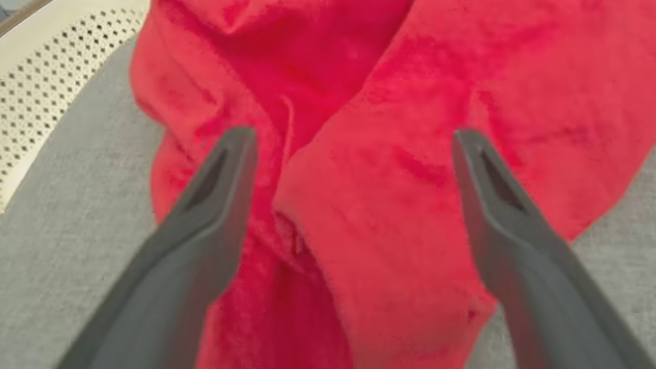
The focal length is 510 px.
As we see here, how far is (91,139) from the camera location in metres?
0.235

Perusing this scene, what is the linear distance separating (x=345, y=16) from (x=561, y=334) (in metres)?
0.125

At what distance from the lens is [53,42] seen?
64.1cm

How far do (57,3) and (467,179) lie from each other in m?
0.692

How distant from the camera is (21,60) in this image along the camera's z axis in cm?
63.1

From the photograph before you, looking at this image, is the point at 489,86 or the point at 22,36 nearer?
the point at 489,86

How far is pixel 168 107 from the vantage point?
17.0 cm

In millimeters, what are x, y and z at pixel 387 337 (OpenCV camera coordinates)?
(14, 34, 120)

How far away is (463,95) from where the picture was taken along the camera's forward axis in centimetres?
14.6

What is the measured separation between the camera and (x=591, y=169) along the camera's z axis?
0.465 feet

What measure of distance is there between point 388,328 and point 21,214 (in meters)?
0.177

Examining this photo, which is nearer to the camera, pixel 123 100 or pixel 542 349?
pixel 542 349

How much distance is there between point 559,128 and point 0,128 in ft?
2.197

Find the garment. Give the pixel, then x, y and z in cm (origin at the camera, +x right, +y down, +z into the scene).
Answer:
[431,91], at (3.1, -2.7, 14.7)

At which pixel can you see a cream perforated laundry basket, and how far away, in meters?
(5, 91), 0.629 meters

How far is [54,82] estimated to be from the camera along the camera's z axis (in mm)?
650

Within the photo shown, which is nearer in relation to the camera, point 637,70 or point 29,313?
point 637,70

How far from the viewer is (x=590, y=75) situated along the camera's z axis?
142 mm

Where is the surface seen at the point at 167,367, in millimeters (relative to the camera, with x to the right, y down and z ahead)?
(-20, 22, 68)
